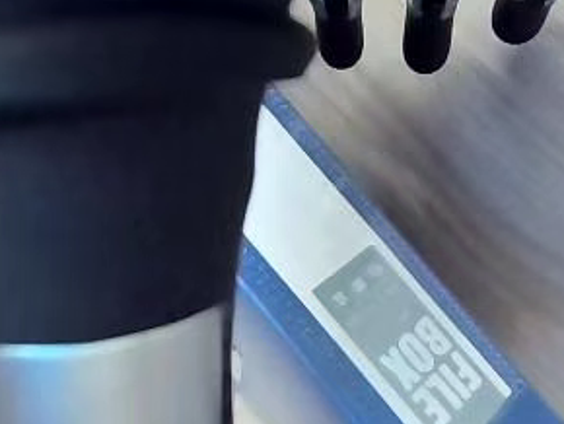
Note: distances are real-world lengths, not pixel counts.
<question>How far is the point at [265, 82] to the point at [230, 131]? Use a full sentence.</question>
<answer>In the real scene, the point at [265, 82] and the point at [230, 131] are separated by 0.6 cm, point to point.</answer>
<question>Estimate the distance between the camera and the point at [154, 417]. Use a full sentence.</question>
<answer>The camera's distance to the point at [154, 417] comes out to 6.5 cm.</answer>
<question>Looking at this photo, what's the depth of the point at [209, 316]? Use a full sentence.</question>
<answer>The camera's distance to the point at [209, 316] comes out to 6.6 cm.</answer>
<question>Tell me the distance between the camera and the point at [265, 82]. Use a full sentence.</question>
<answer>The range from the camera to the point at [265, 82] is 6.1 cm.</answer>
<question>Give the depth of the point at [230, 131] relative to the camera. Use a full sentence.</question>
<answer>The depth at the point at [230, 131] is 6.0 cm.</answer>
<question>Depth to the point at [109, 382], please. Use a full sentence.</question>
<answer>The point at [109, 382] is at a depth of 6.2 cm.</answer>
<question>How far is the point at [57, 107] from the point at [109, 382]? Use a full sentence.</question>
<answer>The vector from the point at [57, 107] to the point at [109, 382] has a length of 2.9 cm.</answer>
